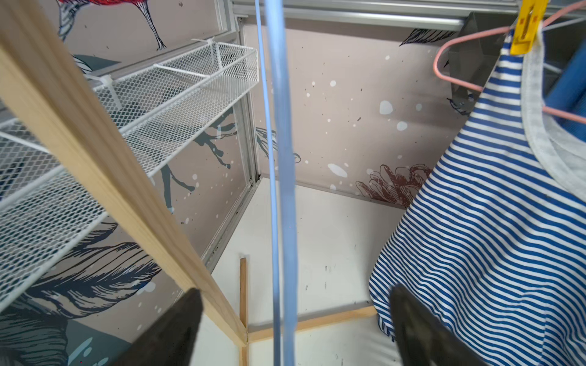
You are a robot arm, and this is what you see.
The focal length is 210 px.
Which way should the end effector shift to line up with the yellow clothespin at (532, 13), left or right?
Right, judging by the image.

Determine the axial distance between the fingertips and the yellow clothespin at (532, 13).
142 mm in the pointing direction.

